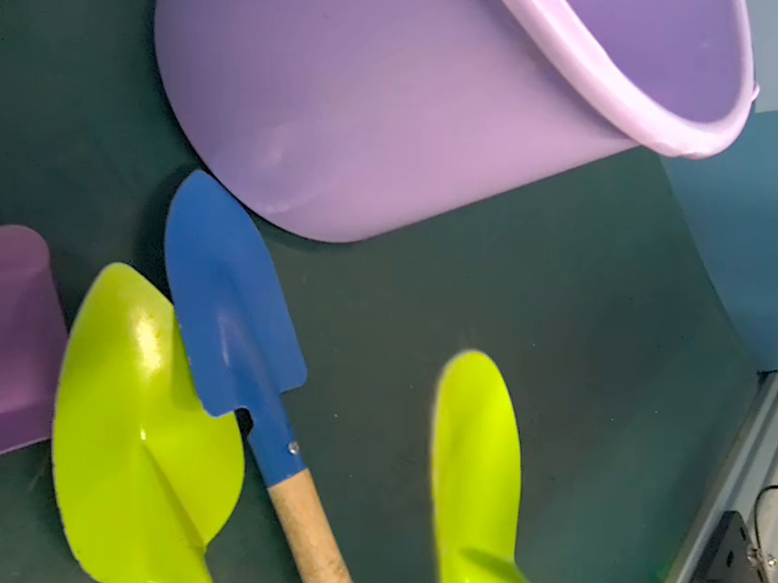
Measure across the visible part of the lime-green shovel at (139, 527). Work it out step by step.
True size ≈ 5.7 cm
Endpoints: (70, 542), (232, 508)
Apparent size = √((232 − 70)² + (542 − 508)²) = 166 px
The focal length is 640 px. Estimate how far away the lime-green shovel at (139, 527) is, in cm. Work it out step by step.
Depth = focal length × true size ÷ apparent size = 640 × 5.7 ÷ 166 = 22.0 cm
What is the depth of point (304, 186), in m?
0.253
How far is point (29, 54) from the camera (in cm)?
23.5
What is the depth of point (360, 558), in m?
0.276
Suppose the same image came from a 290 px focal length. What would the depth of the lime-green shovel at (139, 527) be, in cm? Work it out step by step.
Depth = focal length × true size ÷ apparent size = 290 × 5.7 ÷ 166 = 10.0 cm
